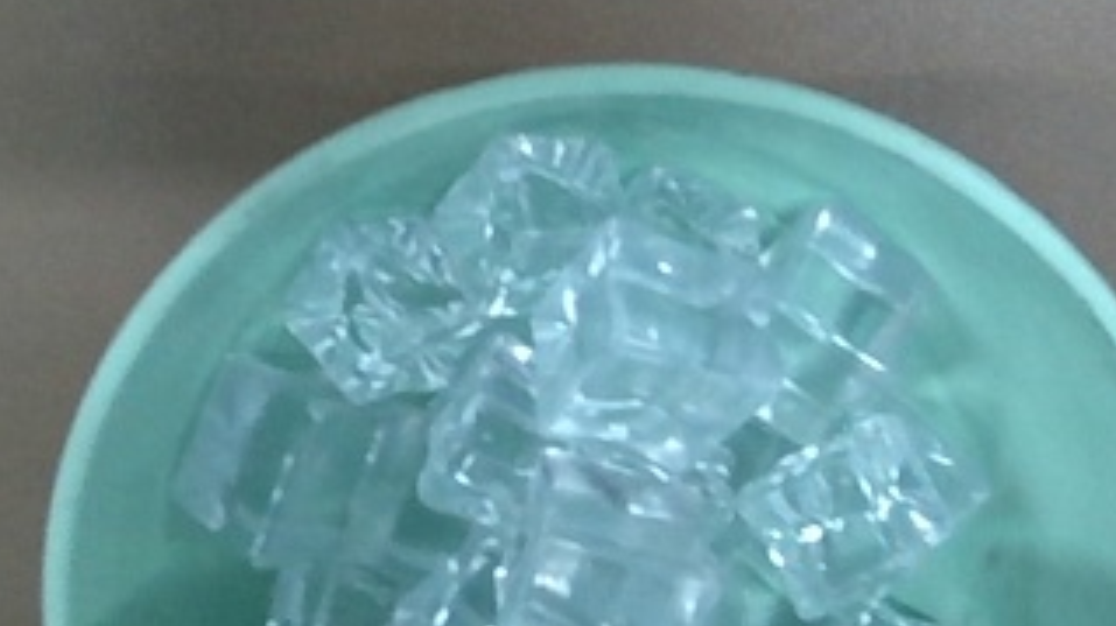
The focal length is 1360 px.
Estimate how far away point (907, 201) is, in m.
0.16
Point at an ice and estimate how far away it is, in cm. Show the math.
Position in the image: (530, 201)
Edges: (458, 283), (587, 140)
Span in the image = sqrt((587 - 458)**2 + (283 - 140)**2) = 193 px
Real span ~ 2.5 cm
Distance = focal length * real span / span in the image = 1360 * 2.5 / 193 = 17.6 cm
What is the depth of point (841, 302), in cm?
17.9
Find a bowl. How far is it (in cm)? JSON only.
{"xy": [1072, 585], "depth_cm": 17.6}
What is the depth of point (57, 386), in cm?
20.6
